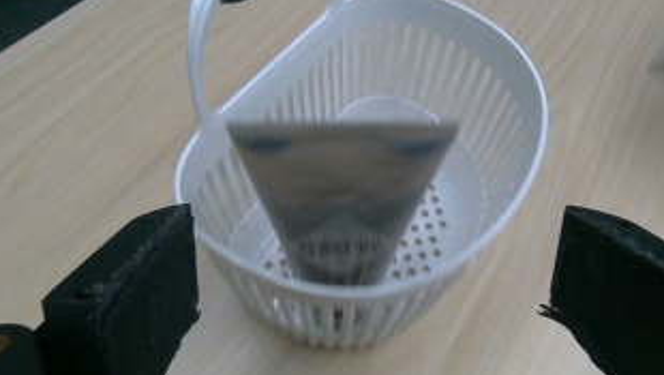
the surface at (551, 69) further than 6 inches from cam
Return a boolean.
true
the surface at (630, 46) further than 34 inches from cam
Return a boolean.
false
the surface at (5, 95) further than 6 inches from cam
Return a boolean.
true
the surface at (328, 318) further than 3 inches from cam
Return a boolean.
true
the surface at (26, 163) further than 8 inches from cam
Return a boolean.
true
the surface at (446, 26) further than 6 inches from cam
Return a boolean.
true
